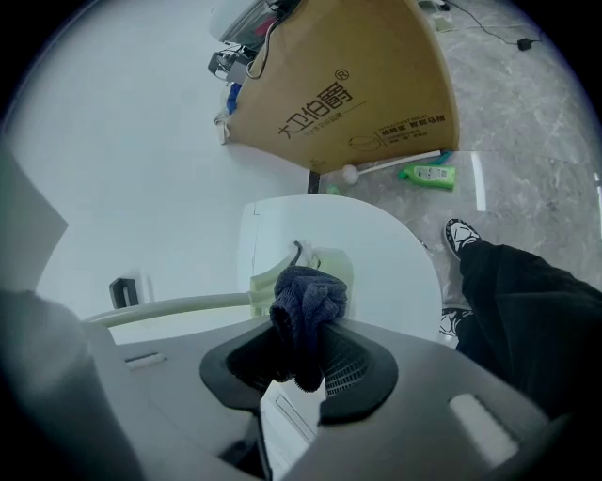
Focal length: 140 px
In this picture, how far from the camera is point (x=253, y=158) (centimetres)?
67.7 centimetres
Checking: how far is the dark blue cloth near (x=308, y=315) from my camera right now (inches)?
3.5 inches
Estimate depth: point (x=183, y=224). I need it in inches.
21.8 inches
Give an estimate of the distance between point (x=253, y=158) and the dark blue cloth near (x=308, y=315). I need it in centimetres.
82.2 centimetres
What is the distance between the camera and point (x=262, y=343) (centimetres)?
7.3 centimetres
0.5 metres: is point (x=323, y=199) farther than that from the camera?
No
